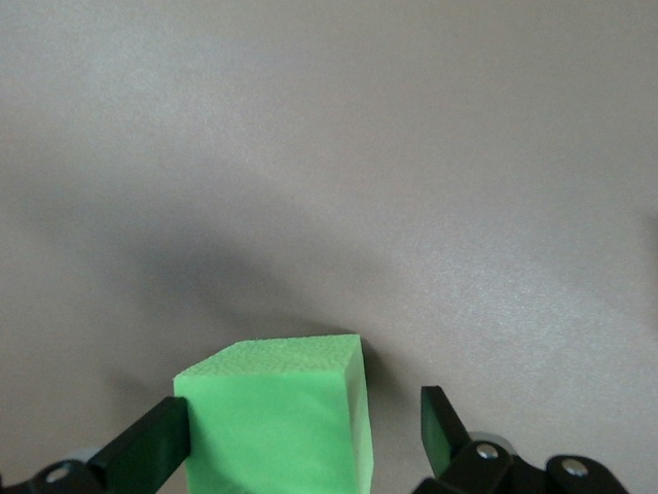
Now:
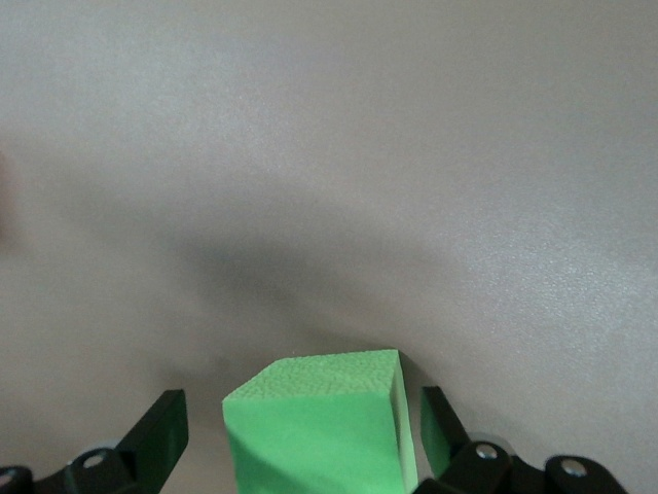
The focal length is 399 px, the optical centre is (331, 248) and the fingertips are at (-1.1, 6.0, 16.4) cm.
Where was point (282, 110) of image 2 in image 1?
[268, 103]
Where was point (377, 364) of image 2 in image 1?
[337, 347]
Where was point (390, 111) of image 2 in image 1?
[374, 119]
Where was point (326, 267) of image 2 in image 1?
[295, 263]
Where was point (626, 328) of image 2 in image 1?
[569, 348]
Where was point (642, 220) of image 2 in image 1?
[591, 251]
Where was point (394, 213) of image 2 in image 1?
[367, 218]
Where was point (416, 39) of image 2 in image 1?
[407, 54]
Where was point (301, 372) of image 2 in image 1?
[259, 352]
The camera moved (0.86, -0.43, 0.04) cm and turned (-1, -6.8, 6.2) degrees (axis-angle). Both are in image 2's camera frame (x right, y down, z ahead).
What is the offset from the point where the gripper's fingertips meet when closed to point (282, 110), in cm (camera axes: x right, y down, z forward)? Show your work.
Same point in image 1: (268, 103)
Lens distortion: small
With the camera's turn undone = (268, 103) rotated by (1, 6.8, -6.2) degrees = (300, 102)
Shift in x = 300 - 282 = 18 px
Pixels from centre = 300 - 331 = -31 px
Depth = (focal length × move right - pixels from centre × move ahead) / shift = (399 × 0.86 - (-31) × 0.04) / 18 = (343.14 - (-1.24)) / 18 = 344.38 / 18 = 19.1 cm
Right of the camera = (x - centre x) × depth / focal length = (282 - 331) × 19.1 / 399 = -2.3 cm
Down from the camera = (y - centre y) × depth / focal length = (110 - 248) × 19.1 / 399 = -6.6 cm
Offset = (right, down, depth) - fingertips = (-2.3, -6.6, 19.1) - (-1.1, 6.0, 16.4) = (-1.2, -12.6, 2.7) cm
Between the fingers? no
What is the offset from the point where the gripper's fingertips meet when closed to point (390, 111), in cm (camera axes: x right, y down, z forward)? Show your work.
Same point in image 1: (374, 119)
Lens distortion: small
With the camera's turn undone = (374, 119) rotated by (1, 6.8, -6.2) degrees = (408, 102)
Shift in x = 408 - 390 = 18 px
Pixels from centre = 408 - 331 = 77 px
Depth = (focal length × move right - pixels from centre × move ahead) / shift = (399 × 0.86 - 77 × 0.04) / 18 = (343.14 - 3.08) / 18 = 340.06 / 18 = 18.9 cm
Right of the camera = (x - centre x) × depth / focal length = (390 - 331) × 18.9 / 399 = 2.8 cm
Down from the camera = (y - centre y) × depth / focal length = (111 - 248) × 18.9 / 399 = -6.5 cm
Offset = (right, down, depth) - fingertips = (2.8, -6.5, 18.9) - (-1.1, 6.0, 16.4) = (3.9, -12.5, 2.5) cm
Between the fingers? no
